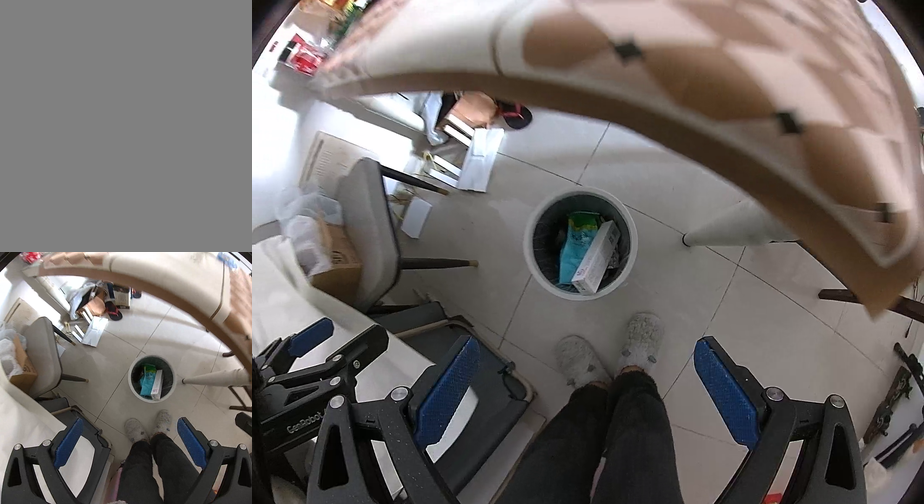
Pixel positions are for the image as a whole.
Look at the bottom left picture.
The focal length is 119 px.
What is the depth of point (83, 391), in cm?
89.7
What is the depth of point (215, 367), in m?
0.911
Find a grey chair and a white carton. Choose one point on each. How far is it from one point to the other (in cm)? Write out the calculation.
Grey chair: at (45, 357), depth ≈ 43.3 cm
White carton: at (156, 385), depth ≈ 59.3 cm
Offset across the image ≈ 53.8 cm
Depth offset = 59.3 - 43.3 = 16.0 cm
Distance = √(offset across the image² + depth offset²) = √(53.8² + 16.0²) = 56.1 cm
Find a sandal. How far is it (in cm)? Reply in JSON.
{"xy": [114, 312], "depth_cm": 92.8}
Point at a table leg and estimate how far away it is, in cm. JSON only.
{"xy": [215, 379], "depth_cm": 46.8}
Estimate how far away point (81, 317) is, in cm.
87.7
